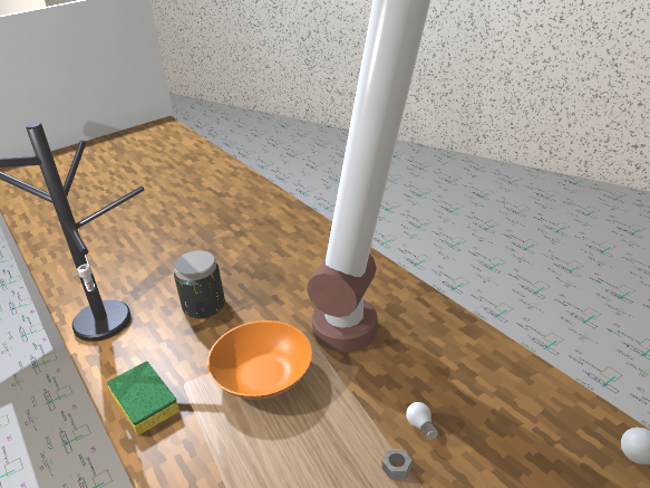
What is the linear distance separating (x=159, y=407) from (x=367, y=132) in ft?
1.550

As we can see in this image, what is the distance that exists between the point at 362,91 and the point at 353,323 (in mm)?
378

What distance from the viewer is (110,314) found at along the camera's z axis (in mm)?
1009

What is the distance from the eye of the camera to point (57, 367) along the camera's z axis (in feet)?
6.243

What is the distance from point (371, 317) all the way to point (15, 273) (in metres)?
2.005

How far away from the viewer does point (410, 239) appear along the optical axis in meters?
2.424

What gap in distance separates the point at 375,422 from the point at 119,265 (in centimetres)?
63.4

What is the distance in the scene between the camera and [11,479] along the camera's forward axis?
1551 millimetres

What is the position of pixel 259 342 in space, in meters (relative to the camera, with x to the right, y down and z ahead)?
(-0.105, 0.157, 0.928)

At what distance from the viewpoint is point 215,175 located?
147.3 centimetres

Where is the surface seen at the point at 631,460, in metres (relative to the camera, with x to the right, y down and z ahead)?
(0.371, 0.263, 0.732)

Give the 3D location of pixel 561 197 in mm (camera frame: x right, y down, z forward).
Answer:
(1038, -206, 2635)

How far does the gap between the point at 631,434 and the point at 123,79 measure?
157.0 cm

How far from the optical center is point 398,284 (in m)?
1.059

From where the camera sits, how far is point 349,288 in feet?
2.785

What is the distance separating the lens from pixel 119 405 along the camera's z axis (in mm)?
837

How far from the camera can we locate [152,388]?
2.759ft

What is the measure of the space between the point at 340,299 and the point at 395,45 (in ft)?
1.237
